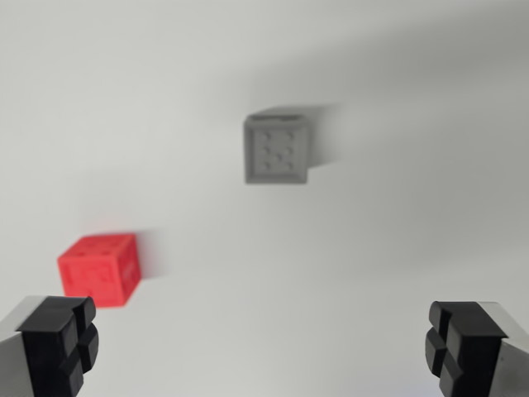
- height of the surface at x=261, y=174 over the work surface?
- 5.1 cm
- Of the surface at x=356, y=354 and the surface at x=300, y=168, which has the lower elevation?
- The surface at x=356, y=354
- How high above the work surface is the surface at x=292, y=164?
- 5.0 cm
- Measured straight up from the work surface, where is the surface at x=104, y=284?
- 5.0 cm
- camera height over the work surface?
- 40.4 cm
